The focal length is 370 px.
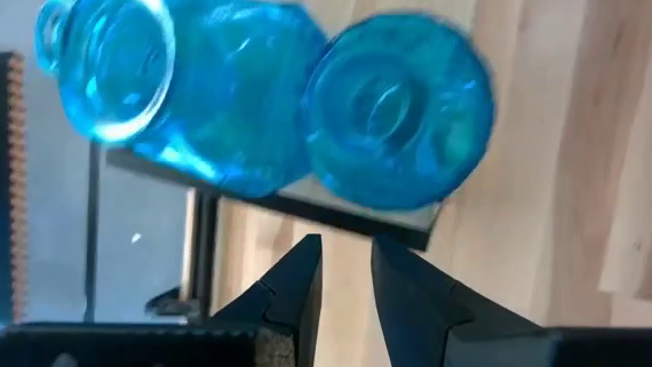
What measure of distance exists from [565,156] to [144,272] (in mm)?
1693

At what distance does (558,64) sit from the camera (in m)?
0.293

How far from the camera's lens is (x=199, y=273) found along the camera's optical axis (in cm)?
41.2

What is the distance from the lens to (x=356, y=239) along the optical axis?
0.359 metres

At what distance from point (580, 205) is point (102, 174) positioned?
1.841 m

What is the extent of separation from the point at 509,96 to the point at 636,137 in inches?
3.66

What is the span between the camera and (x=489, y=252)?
0.318 m

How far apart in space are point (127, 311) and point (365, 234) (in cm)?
184.1

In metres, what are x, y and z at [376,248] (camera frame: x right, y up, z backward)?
(0.013, -0.017, -0.096)

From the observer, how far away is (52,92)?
1742 mm

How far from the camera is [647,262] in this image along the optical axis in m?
0.280

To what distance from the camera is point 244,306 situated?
64 mm

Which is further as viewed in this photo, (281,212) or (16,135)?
(16,135)

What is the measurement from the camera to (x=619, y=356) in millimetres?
36

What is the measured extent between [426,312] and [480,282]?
28.7cm

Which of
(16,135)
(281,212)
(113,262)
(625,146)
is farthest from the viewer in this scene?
(16,135)

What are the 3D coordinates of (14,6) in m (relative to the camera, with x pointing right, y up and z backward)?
(-1.539, 0.875, -1.786)

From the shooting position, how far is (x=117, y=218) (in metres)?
1.648

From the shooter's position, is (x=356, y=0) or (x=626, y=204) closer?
(x=356, y=0)

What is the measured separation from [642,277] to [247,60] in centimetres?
33.1

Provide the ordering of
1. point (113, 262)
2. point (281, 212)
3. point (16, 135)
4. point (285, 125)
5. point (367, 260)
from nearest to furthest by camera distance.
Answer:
point (285, 125)
point (281, 212)
point (367, 260)
point (113, 262)
point (16, 135)

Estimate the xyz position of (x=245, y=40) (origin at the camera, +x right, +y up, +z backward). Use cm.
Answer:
(-2.4, 4.3, -11.0)

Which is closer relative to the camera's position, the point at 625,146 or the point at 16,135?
the point at 625,146
